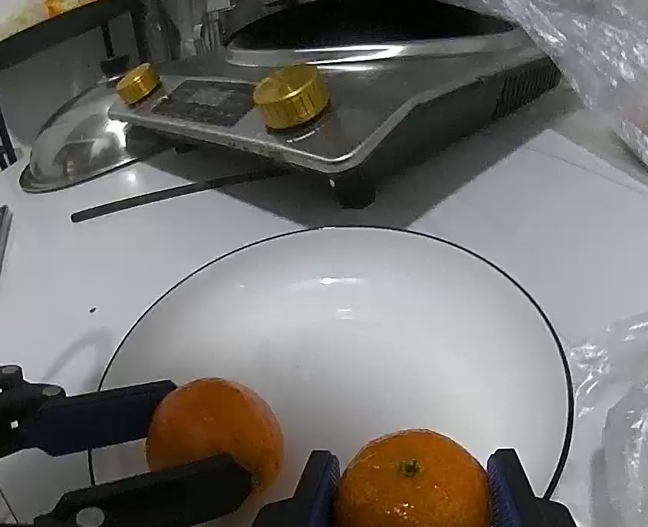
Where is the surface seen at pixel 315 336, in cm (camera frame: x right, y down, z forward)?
(-0.4, 3.2, 20.8)

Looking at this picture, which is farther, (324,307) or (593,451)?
(324,307)

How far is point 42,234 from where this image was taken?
1.242 ft

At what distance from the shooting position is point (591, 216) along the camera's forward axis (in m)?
0.268

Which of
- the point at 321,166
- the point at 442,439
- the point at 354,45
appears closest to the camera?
the point at 442,439

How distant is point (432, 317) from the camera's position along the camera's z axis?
199 millimetres

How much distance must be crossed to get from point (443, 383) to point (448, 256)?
0.187 ft

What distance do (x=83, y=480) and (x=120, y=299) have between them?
0.405ft

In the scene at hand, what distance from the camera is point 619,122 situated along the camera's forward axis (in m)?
0.300

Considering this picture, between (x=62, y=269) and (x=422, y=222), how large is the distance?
0.260m

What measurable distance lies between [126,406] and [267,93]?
0.563 ft

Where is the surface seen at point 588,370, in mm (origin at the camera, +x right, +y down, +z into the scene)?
(105, 41, 163)

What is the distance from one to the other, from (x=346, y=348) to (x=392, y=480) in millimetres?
107

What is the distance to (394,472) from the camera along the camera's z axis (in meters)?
0.095

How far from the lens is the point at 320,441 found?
0.548 feet

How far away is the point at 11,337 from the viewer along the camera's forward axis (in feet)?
0.872

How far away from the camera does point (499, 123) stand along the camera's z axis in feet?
1.321

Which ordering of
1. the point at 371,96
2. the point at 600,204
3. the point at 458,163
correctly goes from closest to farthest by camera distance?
the point at 371,96, the point at 600,204, the point at 458,163

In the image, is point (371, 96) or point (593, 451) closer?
point (593, 451)

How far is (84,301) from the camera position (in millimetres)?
277

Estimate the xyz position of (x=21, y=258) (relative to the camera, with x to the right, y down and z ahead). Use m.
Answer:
(-0.266, -0.016, 0.351)

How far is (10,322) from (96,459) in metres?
0.199
